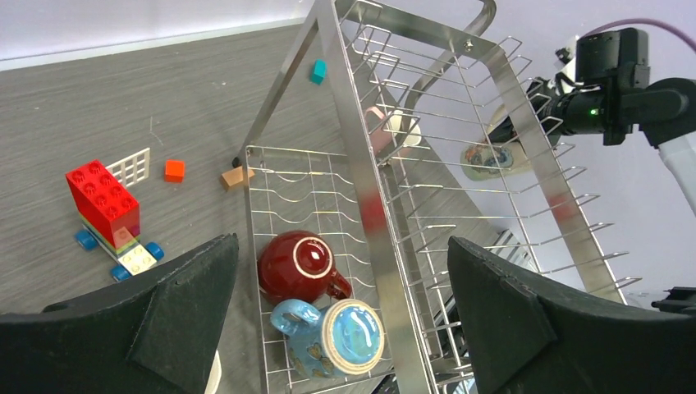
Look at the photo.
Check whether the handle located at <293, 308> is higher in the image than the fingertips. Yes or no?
no
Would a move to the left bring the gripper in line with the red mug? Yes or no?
yes
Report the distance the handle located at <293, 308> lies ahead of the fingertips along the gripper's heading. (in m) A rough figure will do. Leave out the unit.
0.09
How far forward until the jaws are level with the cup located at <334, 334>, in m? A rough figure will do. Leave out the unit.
0.06
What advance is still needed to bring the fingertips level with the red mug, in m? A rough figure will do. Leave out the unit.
0.14
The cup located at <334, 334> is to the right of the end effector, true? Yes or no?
no
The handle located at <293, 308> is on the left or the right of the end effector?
left
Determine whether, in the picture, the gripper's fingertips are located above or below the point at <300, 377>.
above
